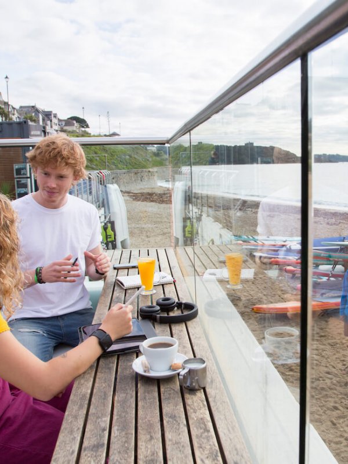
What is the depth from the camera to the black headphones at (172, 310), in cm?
161.5
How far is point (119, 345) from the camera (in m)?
1.43
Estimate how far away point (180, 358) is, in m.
1.18
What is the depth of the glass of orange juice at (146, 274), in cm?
190.8
